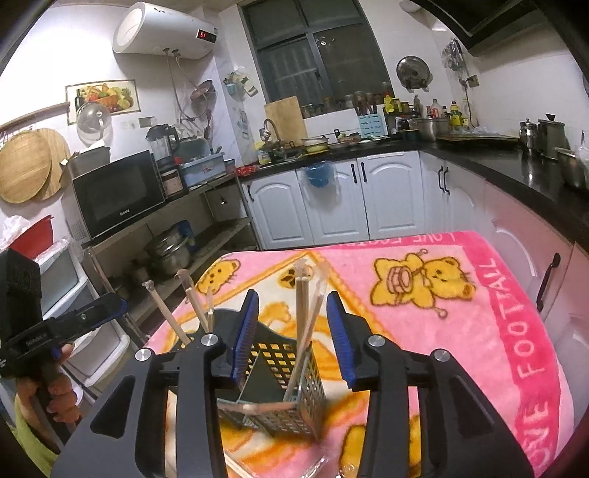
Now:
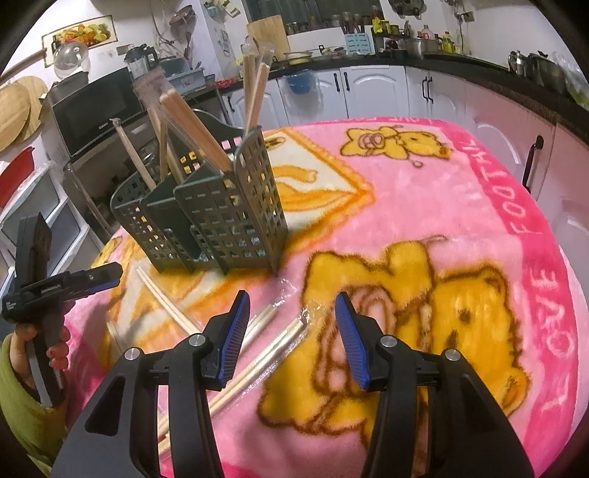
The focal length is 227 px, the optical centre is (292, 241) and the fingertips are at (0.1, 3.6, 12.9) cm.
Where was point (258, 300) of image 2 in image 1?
[304, 462]
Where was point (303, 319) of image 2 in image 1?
[340, 476]
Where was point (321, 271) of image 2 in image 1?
[355, 443]
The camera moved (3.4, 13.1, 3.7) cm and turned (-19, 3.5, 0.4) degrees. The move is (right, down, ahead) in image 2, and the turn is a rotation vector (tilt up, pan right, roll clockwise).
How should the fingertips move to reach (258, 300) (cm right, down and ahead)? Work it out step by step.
Same point in image 1: (304, 462)
Lens distortion: too large to triangulate
Depth by eye: about 20.0 cm
Right of the camera = (x - centre x) * depth / focal length = (258 - 292) * 20.0 / 227 = -3.0 cm
Down from the camera = (y - centre y) * depth / focal length = (300 - 241) * 20.0 / 227 = 5.2 cm
Offset = (right, down, depth) - fingertips = (-3.0, 5.2, 20.0) - (0.1, 3.6, 12.9) = (-3.1, 1.6, 7.1) cm
If I closed now, would that point be between the fingertips? no
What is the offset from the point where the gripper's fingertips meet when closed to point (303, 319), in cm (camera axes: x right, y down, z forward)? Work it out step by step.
Same point in image 1: (340, 476)
Lens distortion: too large to triangulate
Depth by eye: about 17.7 cm
Right of the camera: about 0.9 cm
Down from the camera: about 6.3 cm
Offset = (right, down, depth) - fingertips = (0.9, 6.3, 17.7) - (0.1, 3.6, 12.9) = (0.8, 2.7, 4.8) cm
If I closed now, would that point be between the fingertips? no
